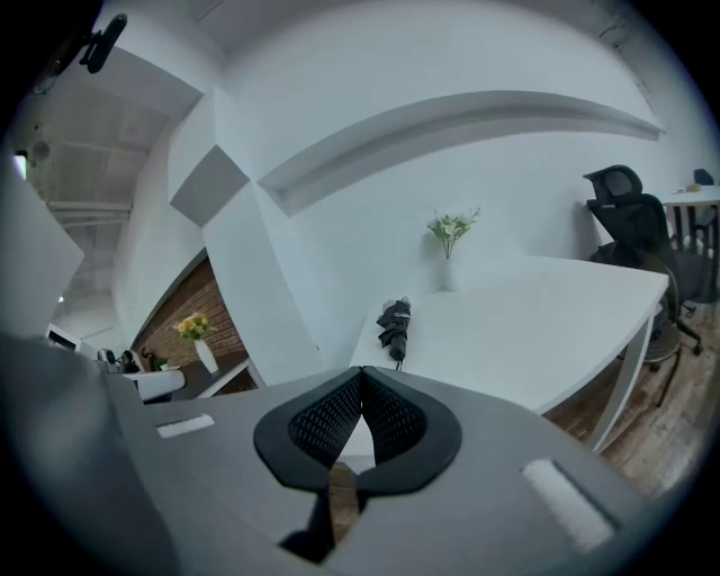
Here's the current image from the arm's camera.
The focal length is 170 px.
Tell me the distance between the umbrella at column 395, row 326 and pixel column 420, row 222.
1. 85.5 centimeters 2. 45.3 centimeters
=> 2. 45.3 centimeters
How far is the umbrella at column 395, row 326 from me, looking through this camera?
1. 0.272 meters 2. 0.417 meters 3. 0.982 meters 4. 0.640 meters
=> 2. 0.417 meters
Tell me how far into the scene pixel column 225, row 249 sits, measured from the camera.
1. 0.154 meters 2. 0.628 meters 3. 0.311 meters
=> 2. 0.628 meters
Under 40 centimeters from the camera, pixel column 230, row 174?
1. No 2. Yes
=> 1. No
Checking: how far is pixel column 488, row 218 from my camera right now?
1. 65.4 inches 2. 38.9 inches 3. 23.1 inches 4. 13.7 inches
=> 3. 23.1 inches
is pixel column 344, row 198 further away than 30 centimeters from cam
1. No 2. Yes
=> 2. Yes
